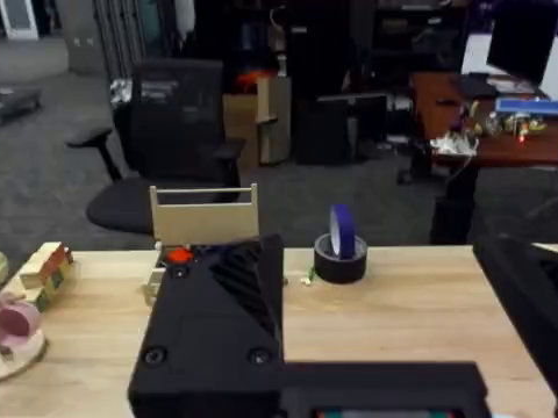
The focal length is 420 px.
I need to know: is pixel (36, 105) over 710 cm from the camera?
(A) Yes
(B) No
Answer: B
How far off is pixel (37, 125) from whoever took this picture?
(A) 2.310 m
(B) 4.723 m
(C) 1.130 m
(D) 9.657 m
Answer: B
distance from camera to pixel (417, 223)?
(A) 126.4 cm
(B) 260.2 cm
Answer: B
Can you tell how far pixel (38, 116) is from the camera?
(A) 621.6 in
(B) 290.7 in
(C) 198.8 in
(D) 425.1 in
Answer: C
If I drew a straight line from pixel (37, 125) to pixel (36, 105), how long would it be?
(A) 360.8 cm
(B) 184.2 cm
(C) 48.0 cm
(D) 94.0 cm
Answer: D
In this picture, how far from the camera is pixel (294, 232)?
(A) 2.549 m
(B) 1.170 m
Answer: A
